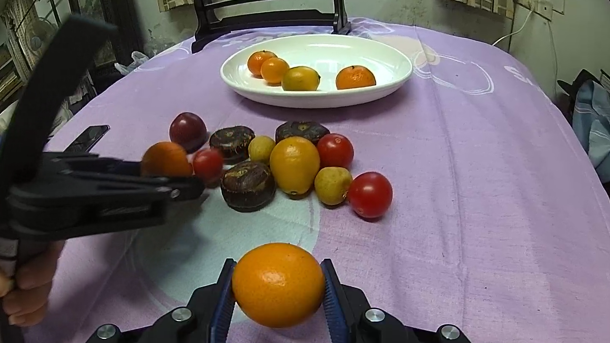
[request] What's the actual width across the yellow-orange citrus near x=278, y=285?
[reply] About 3.6 centimetres
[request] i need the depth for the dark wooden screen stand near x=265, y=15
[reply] About 48.3 centimetres
